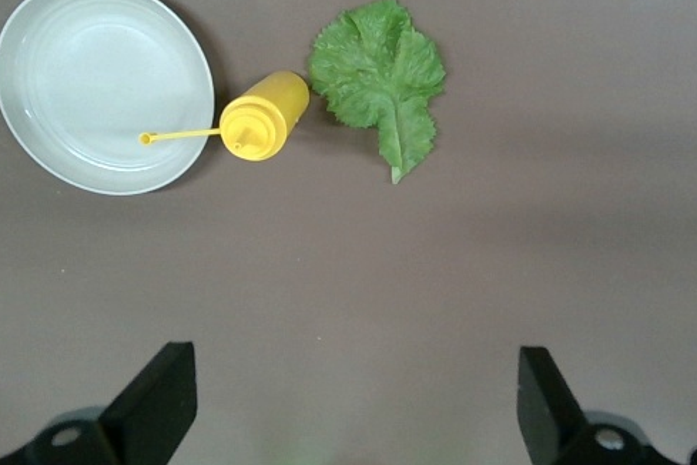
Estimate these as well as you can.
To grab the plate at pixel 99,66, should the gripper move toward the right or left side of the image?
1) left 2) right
1
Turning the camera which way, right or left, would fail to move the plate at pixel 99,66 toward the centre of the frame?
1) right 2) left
1
